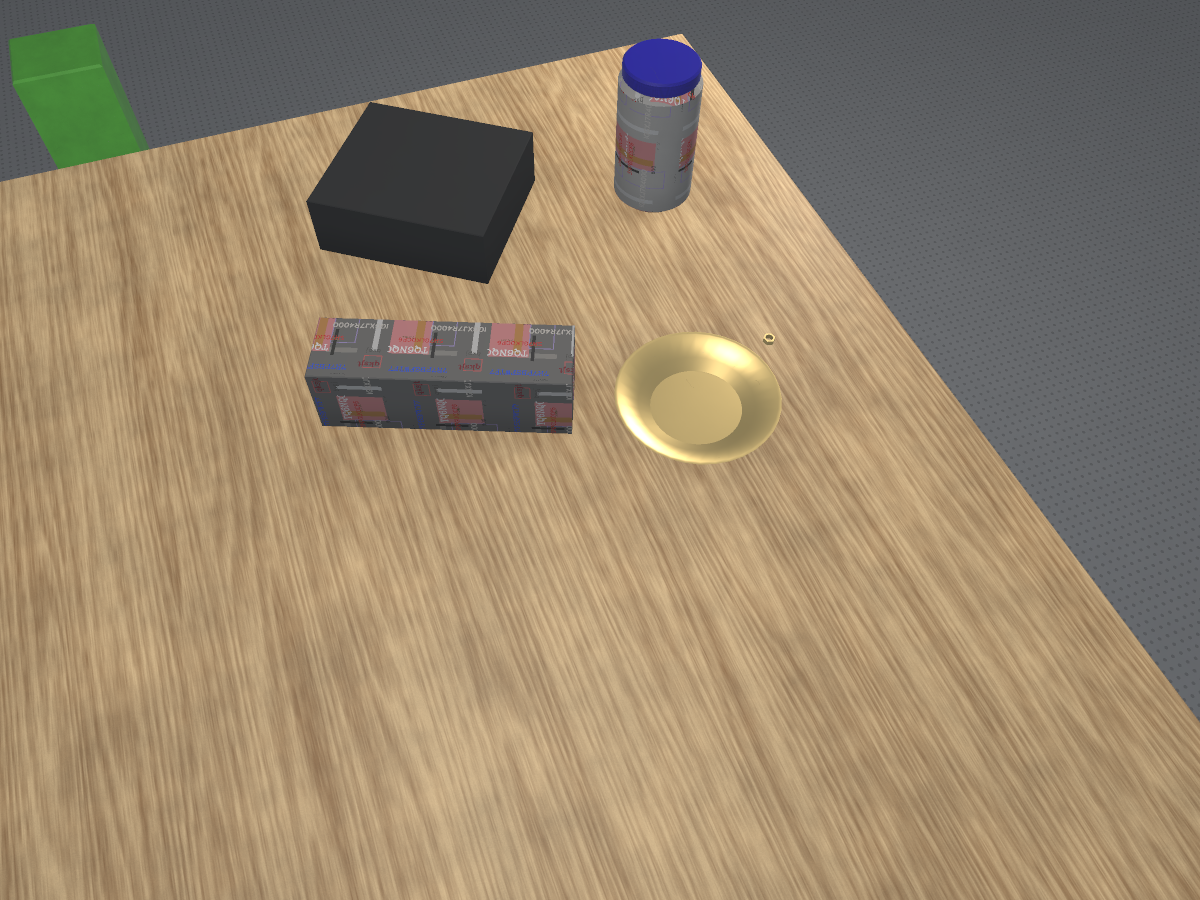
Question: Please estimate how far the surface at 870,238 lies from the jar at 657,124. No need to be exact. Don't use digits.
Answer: One hundred thirty-three centimetres

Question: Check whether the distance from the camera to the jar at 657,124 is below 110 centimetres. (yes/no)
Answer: Yes

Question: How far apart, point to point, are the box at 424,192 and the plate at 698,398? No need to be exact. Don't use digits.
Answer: Thirty-two centimetres

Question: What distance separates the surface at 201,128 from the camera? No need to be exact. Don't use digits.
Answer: Two hundred twenty-seven centimetres

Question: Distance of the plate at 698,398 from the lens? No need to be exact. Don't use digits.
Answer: Eighty-five centimetres

